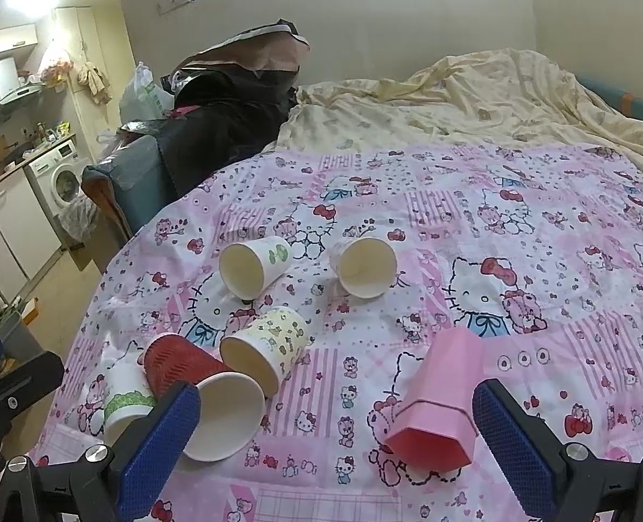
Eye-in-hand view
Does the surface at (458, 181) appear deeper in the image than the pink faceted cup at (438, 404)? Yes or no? Yes.
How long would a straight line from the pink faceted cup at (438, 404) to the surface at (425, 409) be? 1.1 cm.
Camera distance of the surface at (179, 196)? 62.3 cm.
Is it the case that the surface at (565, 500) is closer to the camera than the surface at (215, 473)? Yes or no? Yes.
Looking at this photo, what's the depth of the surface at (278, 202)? 61.6 cm.
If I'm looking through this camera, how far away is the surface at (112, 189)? 48.6 cm.
